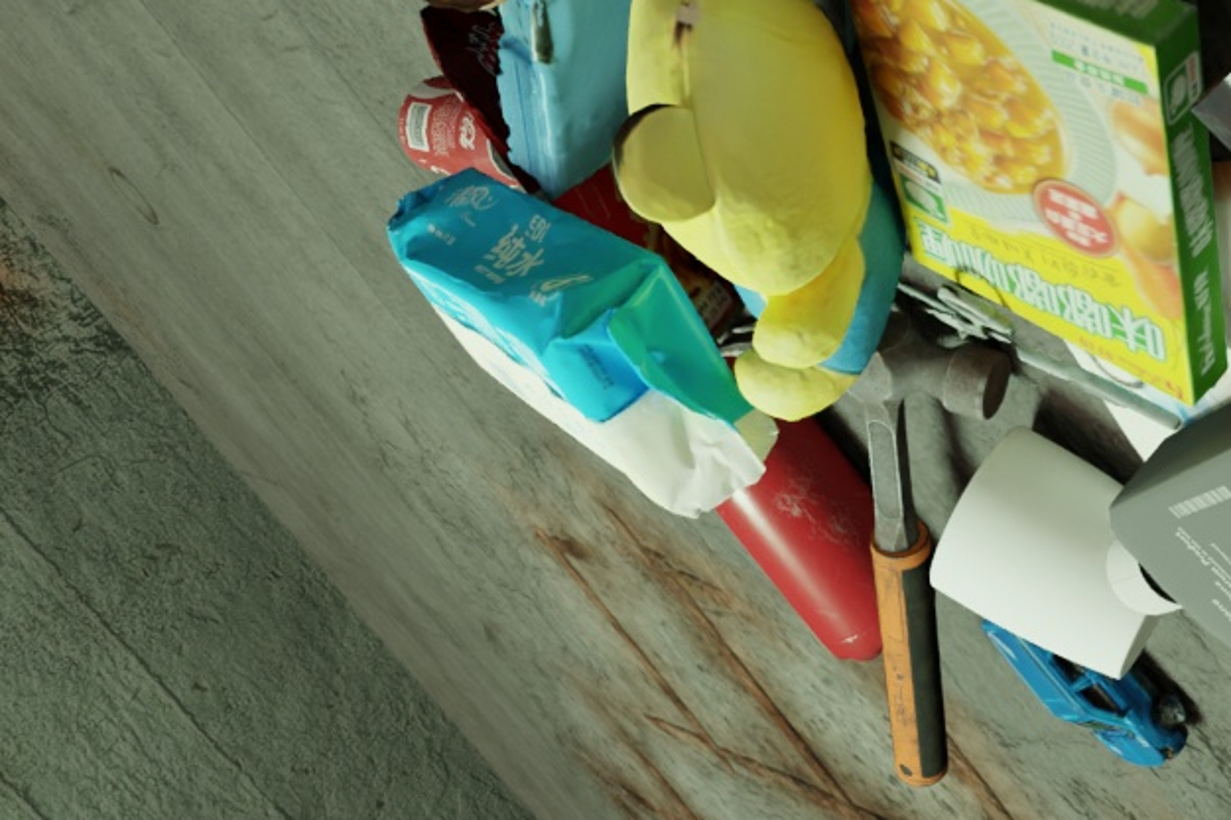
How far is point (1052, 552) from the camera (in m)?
0.753
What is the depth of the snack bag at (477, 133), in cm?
87.1
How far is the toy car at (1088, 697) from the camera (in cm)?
89.7
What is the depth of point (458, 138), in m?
0.943
